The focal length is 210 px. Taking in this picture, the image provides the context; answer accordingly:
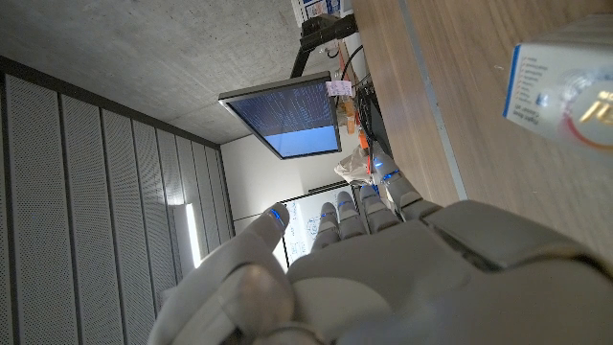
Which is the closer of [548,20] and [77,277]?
[548,20]

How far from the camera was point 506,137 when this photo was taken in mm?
155

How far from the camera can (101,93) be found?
135.3cm

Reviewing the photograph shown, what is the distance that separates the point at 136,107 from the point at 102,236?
34.45 inches

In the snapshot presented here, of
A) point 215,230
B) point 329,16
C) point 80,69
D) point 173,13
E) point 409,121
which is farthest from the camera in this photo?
point 215,230

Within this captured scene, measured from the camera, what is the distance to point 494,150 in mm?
169

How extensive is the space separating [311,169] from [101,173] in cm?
164.6

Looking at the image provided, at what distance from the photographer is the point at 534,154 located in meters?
0.136

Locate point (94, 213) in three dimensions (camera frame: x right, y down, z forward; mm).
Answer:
(-1192, 155, 1187)

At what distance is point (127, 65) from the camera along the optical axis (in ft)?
3.982

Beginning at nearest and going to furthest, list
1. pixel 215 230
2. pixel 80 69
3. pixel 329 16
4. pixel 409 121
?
pixel 409 121 < pixel 329 16 < pixel 80 69 < pixel 215 230

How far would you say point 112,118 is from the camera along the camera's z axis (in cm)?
141.5

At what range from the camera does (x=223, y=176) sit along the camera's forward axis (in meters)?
2.481

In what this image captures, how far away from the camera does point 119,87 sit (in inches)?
52.93

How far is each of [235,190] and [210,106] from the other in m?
0.952

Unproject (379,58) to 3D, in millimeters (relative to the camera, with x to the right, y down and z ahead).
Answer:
(144, -227, 423)

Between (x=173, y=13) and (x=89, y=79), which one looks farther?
(x=89, y=79)

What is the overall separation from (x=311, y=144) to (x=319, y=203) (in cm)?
105.1

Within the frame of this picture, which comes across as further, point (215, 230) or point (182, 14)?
point (215, 230)

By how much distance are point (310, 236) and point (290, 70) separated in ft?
4.370

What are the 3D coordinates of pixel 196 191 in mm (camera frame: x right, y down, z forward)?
(-1043, 70, 2000)

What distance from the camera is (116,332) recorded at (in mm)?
1147

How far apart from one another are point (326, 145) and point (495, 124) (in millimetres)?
927
